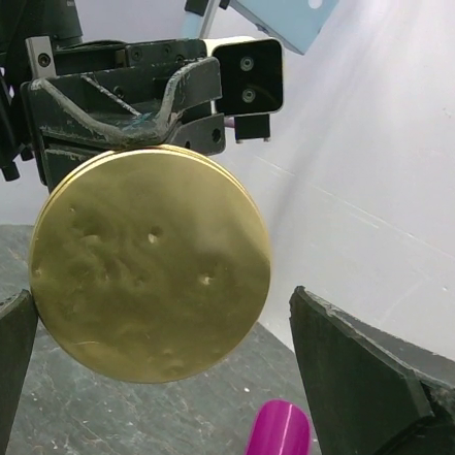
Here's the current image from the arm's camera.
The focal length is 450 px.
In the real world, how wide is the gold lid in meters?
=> 0.079 m
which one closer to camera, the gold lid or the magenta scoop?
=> The gold lid
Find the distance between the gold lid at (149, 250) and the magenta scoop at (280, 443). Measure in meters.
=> 0.376 m
